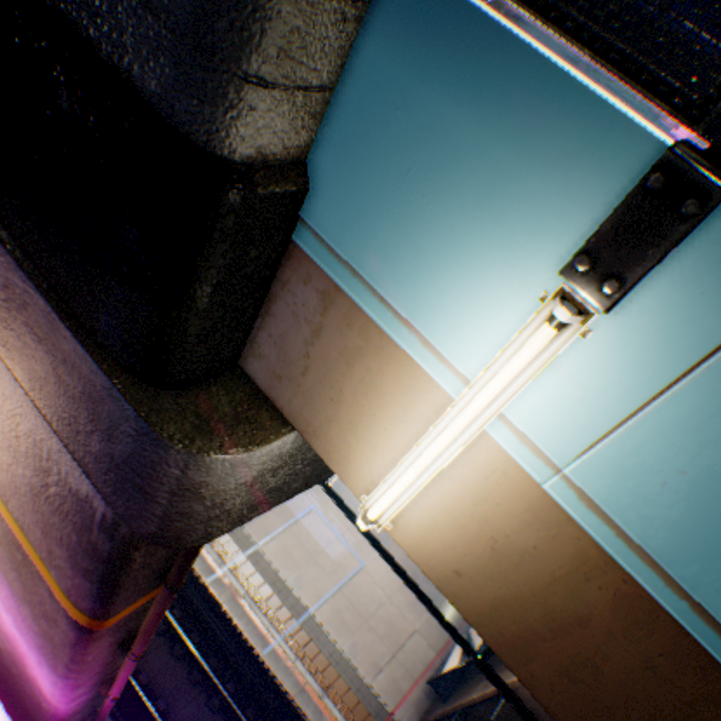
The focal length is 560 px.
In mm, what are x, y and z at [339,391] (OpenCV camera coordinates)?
(-140, 211, 3498)

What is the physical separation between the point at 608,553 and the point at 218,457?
2.29 metres

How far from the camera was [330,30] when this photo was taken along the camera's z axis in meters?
2.59

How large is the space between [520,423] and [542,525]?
59 centimetres

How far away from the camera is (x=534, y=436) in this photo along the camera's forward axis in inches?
108

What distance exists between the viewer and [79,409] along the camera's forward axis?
4.01m

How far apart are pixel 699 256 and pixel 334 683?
19228 mm

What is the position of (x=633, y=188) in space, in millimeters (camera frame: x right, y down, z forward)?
(994, -618, 2206)

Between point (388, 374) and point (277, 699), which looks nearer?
point (388, 374)

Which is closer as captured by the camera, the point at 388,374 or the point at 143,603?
the point at 388,374

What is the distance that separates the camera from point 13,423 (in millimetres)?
5308

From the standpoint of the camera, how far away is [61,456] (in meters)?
4.76

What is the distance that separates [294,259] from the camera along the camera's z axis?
341 cm

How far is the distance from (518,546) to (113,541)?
12.2ft

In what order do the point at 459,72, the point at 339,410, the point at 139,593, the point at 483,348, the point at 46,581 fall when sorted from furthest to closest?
the point at 46,581
the point at 139,593
the point at 339,410
the point at 483,348
the point at 459,72

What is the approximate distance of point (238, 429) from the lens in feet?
12.2

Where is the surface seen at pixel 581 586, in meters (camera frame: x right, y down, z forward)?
(1.13, 1.17, 2.86)

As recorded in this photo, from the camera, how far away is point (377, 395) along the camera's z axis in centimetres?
332

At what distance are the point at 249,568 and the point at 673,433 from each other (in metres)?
18.9

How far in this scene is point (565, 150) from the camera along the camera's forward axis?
7.67ft

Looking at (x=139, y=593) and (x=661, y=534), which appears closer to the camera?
(x=661, y=534)

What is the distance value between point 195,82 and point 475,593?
3088mm

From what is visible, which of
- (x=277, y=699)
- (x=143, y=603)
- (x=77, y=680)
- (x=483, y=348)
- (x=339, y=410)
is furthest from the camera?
(x=277, y=699)
